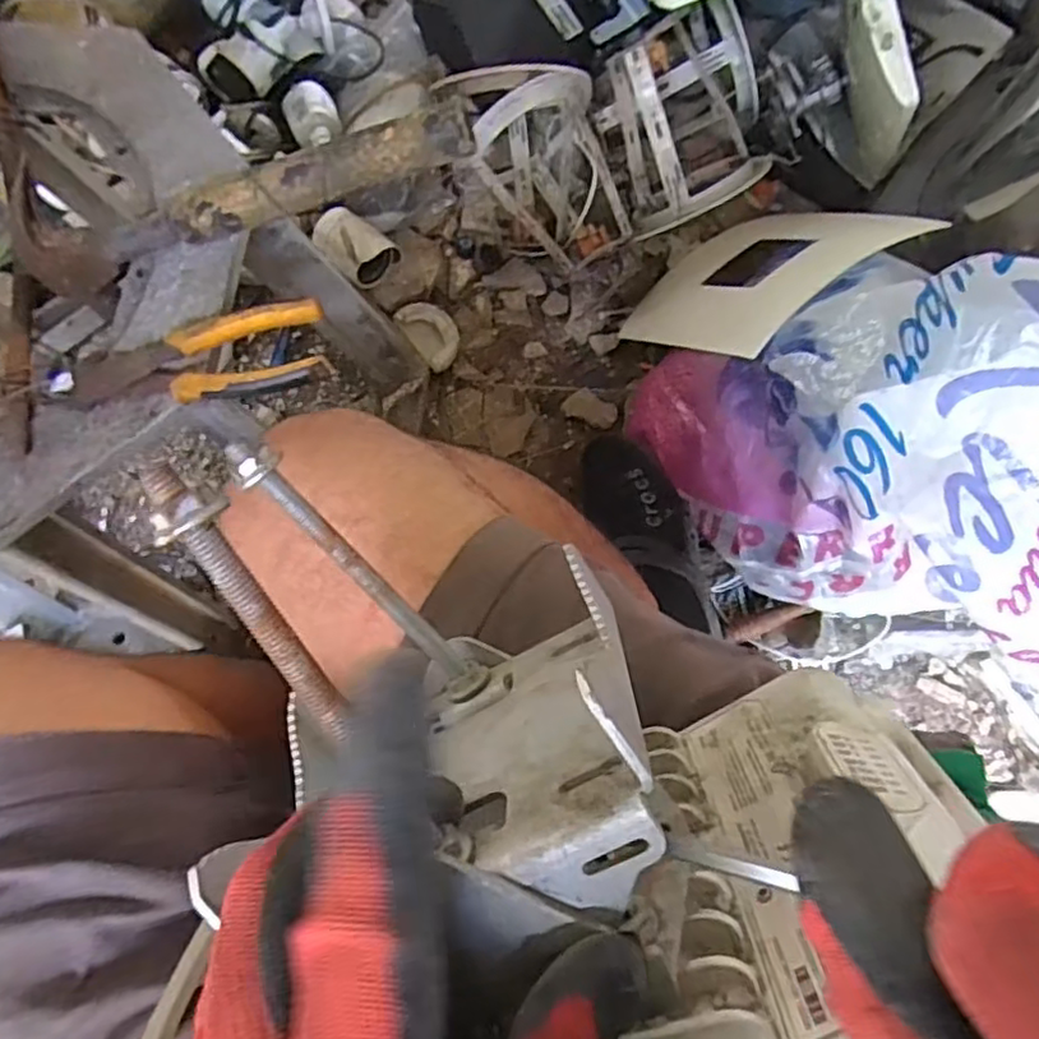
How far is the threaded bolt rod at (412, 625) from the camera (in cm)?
24.5
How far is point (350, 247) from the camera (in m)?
0.80
